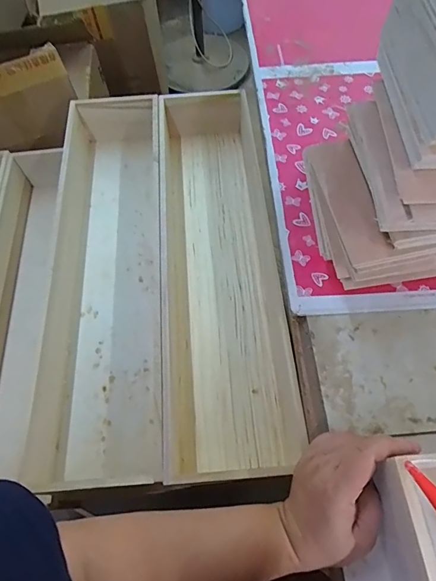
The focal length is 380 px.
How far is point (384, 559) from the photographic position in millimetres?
303

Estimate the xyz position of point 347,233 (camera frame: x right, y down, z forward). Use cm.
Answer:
(12.0, -5.3, 35.5)

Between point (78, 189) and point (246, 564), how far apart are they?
0.509 metres

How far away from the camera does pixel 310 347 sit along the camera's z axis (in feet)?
1.296

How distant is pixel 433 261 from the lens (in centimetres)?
35.4

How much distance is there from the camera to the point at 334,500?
28.7 cm

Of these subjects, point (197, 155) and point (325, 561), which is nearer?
point (325, 561)

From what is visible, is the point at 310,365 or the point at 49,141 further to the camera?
the point at 49,141

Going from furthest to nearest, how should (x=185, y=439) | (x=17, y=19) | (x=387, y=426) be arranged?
1. (x=17, y=19)
2. (x=185, y=439)
3. (x=387, y=426)

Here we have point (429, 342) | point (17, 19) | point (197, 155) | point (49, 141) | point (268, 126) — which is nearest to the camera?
point (429, 342)

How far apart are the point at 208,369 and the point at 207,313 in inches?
3.03

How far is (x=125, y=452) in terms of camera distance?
439 mm

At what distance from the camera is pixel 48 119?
72.4 centimetres

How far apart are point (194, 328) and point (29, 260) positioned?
1.132 ft

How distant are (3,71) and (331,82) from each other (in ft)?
1.634

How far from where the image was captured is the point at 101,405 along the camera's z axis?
0.462 metres

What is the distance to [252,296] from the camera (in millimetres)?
523

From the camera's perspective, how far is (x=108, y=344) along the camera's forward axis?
0.498 meters

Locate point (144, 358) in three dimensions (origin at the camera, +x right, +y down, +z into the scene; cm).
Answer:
(-9.4, 8.6, 48.5)

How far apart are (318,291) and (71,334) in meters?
0.315

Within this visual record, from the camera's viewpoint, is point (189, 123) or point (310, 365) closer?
point (310, 365)

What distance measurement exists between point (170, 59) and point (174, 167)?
1.160 metres

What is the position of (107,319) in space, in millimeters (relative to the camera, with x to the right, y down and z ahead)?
(-149, 40, 516)
